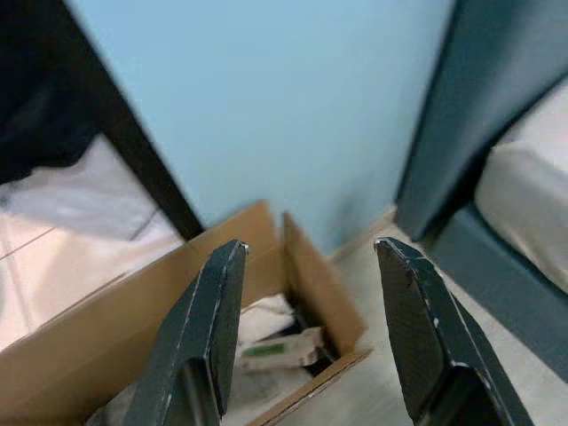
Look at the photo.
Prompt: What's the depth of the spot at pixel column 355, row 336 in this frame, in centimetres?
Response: 44.5 centimetres

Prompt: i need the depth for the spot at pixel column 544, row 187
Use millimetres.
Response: 520 millimetres

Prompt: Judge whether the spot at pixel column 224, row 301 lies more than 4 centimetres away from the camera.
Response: Yes

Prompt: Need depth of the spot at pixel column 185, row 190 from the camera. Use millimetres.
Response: 353 millimetres

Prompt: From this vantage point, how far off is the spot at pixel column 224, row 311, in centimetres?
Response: 8.1 centimetres

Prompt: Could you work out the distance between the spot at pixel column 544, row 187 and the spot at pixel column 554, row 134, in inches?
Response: 3.0 inches

